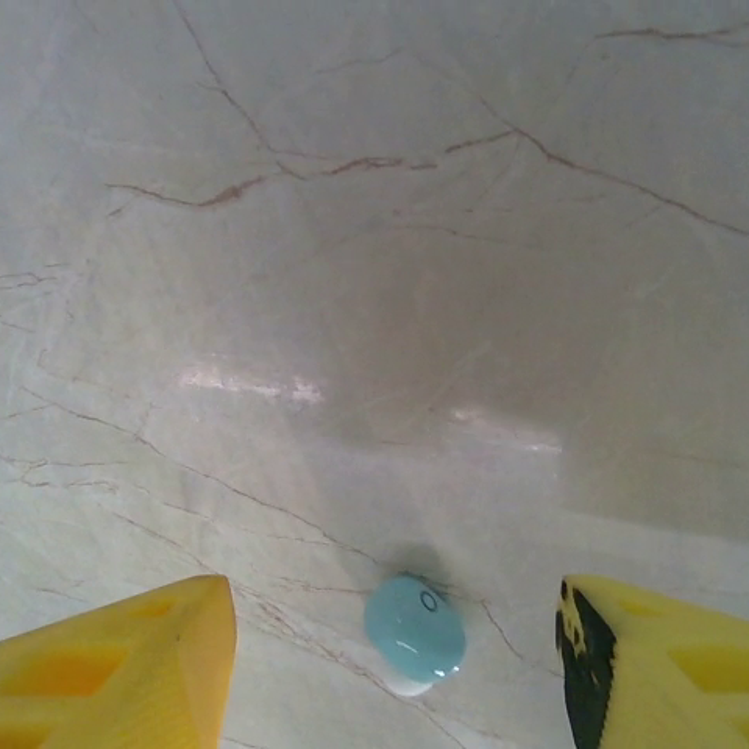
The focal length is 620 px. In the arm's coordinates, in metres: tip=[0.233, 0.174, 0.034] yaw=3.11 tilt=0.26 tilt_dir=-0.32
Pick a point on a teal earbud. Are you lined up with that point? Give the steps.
Teal earbud: at (415, 631)
Going straight down, the gripper lands at: (426, 513)
Offset right in the image: about 0.001 m
Offset up in the image: about -0.021 m
Image right, in the arm's axes = (cos(yaw), sin(yaw)) = (cos(3.11), sin(3.11)) = (-1.000, 0.032)
Image up, in the arm's axes = (-sin(yaw), cos(yaw)) = (-0.032, -1.000)
Move = offset right * image right + offset up * image up = 0.001 * (-1.000, 0.032) + (-0.021) * (-0.032, -1.000) = (0.000, 0.021) m
Target = tip + move = (0.233, 0.174) + (0.000, 0.021) = (0.233, 0.195) m
Distance to move = sqrt(0.000^2 + 0.021^2) = 0.021 m
Lined up (within 0.02 m)? 0.021 >= 0.02, so no
